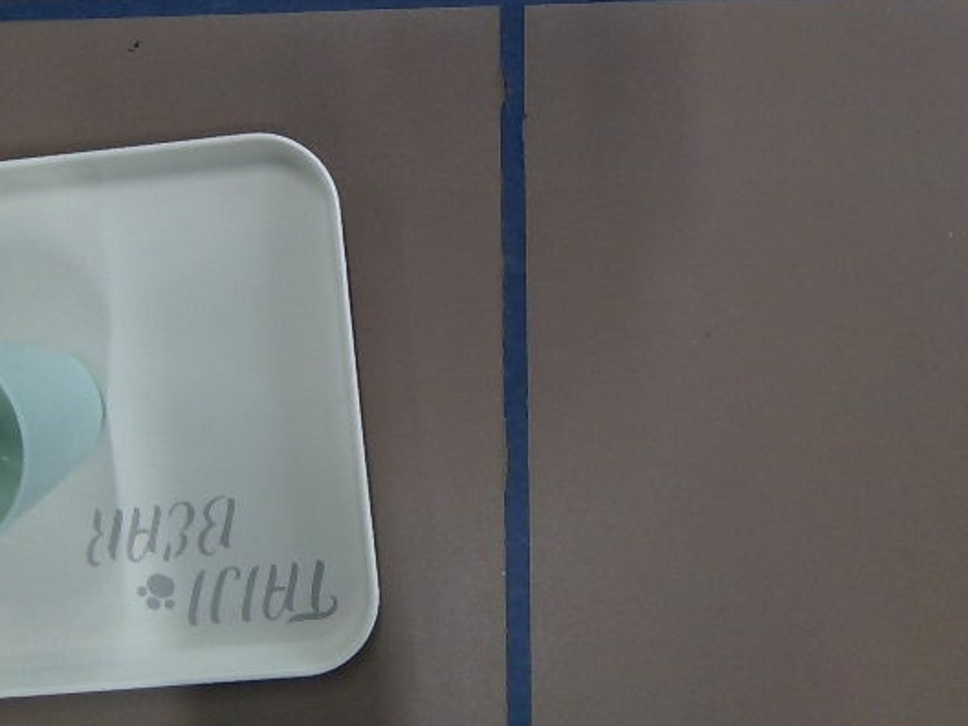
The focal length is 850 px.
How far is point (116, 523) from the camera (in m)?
0.360
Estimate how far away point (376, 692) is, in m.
0.356
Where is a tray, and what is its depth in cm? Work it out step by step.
Location: (239, 323)
Opposite edges: (70, 156), (109, 688)
Apparent size = sqrt((109 - 70)**2 + (688 - 156)**2) = 533 px
Real size ~ 22.4 cm
Distance from the camera = focal length * real size / apparent size = 850 * 22.4 / 533 = 35.7 cm
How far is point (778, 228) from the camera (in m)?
0.346
